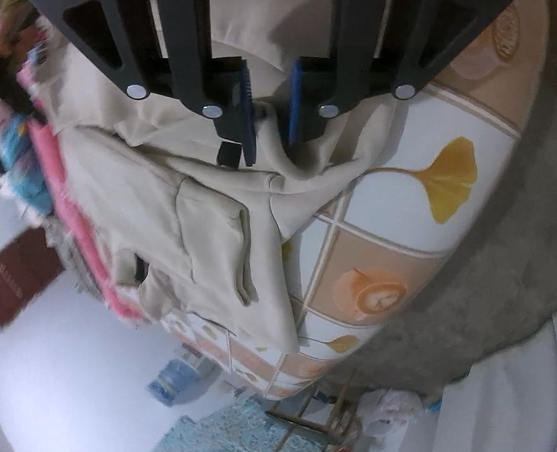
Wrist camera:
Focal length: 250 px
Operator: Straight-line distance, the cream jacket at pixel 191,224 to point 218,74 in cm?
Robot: 15.1
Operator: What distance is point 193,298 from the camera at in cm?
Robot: 31.4
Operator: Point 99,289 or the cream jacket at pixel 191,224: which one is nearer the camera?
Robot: cream jacket at pixel 191,224
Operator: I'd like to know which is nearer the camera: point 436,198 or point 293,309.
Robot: point 436,198
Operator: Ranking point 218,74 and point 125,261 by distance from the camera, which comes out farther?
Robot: point 125,261
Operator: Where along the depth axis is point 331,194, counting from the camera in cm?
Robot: 13.2
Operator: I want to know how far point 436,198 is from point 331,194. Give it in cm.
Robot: 5.9
